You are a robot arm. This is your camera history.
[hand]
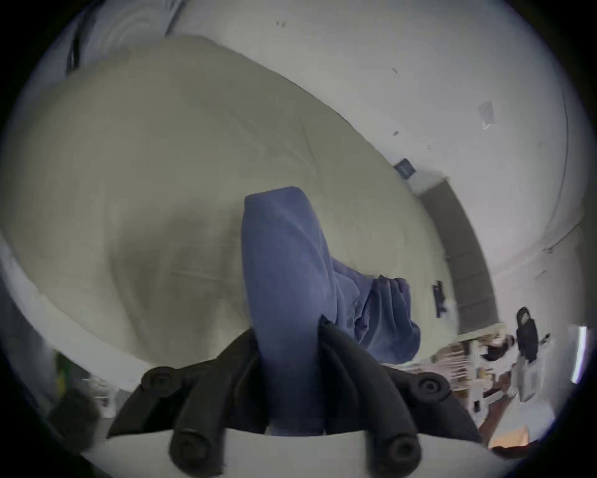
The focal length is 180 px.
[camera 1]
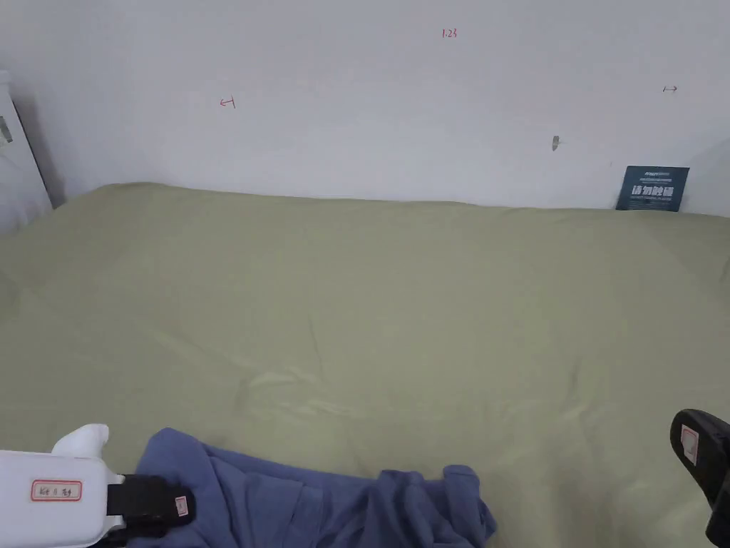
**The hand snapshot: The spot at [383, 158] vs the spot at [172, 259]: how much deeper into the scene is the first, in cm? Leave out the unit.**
85.6

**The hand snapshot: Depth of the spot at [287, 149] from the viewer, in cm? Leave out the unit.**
34.8

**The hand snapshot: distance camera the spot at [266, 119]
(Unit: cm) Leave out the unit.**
35.9

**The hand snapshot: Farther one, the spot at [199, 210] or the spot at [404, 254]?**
spot at [404, 254]

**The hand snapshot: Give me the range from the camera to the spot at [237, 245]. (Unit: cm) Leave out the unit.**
20.7

